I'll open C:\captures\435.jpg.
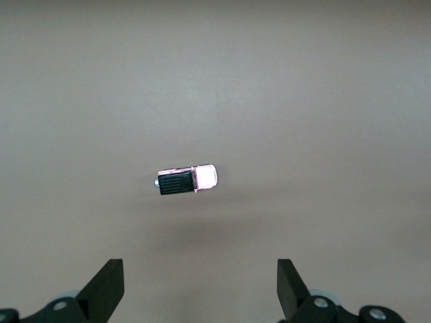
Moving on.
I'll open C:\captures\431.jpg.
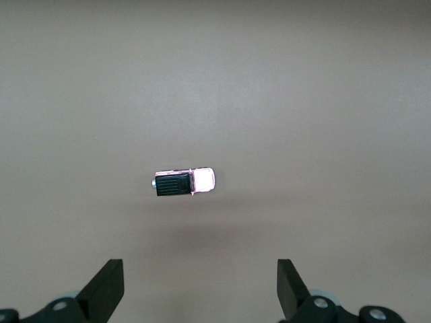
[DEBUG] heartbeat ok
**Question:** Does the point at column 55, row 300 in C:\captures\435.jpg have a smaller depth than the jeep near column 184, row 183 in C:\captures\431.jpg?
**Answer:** Yes.

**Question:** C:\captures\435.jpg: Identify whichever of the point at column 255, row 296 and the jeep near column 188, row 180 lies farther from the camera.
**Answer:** The point at column 255, row 296.

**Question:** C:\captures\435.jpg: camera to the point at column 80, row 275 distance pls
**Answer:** About 23.7 inches.

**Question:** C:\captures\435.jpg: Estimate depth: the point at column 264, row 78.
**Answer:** About 22.4 inches.

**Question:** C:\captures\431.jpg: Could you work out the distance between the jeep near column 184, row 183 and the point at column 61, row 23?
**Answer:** About 16.6 inches.

